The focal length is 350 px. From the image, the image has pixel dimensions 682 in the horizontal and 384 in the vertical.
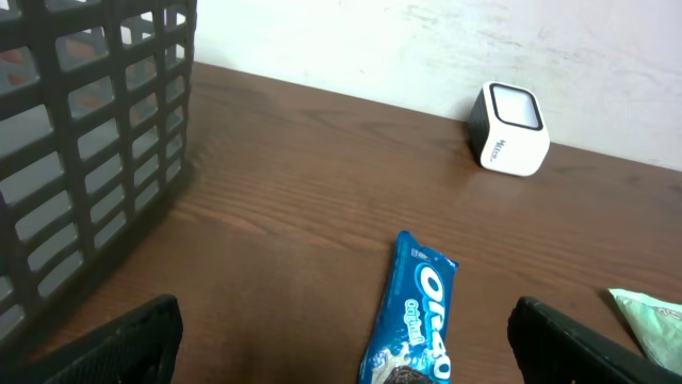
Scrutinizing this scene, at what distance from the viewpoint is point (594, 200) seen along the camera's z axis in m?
0.484

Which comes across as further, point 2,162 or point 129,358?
point 2,162

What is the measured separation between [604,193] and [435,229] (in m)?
0.325

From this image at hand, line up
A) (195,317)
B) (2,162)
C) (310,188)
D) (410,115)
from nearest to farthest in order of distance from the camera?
(2,162), (195,317), (310,188), (410,115)

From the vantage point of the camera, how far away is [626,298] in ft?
1.022

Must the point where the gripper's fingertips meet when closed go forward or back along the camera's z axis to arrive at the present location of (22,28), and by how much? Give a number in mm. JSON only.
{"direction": "forward", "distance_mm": 23}

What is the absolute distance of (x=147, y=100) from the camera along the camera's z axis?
20.7cm

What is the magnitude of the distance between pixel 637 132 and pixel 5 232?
811 mm

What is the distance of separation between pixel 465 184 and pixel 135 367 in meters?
0.421

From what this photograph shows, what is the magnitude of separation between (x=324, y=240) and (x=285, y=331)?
96 millimetres

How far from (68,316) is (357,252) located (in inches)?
8.39

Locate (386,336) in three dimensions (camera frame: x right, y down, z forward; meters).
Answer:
(0.028, 0.097, 0.233)

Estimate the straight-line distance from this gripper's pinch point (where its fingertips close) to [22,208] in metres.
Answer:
0.146

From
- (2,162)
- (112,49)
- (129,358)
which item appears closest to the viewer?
(129,358)

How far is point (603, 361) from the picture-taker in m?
0.063

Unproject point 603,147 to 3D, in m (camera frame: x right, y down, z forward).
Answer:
(0.472, -0.081, 0.622)

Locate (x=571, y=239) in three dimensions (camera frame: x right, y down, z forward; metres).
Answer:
(0.264, 0.055, 0.398)

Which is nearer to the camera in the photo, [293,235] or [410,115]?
[293,235]

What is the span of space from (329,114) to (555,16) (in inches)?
14.29

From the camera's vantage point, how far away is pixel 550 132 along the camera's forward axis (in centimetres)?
61.2

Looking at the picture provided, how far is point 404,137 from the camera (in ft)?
1.682

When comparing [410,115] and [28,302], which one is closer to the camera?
[28,302]

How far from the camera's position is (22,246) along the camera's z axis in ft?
0.502

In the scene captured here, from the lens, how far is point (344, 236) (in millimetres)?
328

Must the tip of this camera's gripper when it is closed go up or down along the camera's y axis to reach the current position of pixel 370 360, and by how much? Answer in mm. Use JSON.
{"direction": "down", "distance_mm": 75}

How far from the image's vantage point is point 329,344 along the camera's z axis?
0.793ft

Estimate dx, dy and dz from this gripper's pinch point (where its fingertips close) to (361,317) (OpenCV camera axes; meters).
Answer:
(0.014, 0.062, 0.168)
